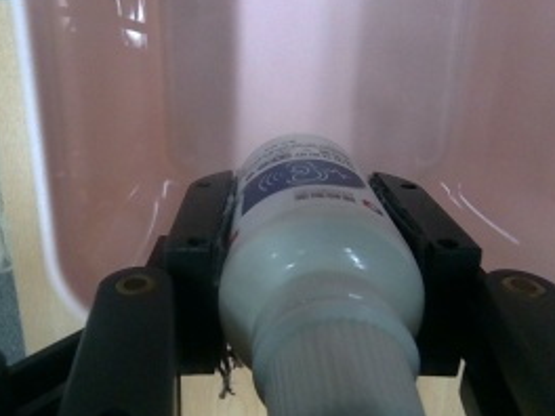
**Question:** Point to a little white bottle. Write can't see it for anything that's not in the picture.
**Answer:** <314, 255>

**Question:** Estimate the camera's range to the point at <389, 141>. Reply in plain English.
**Answer:** That's 233 mm.

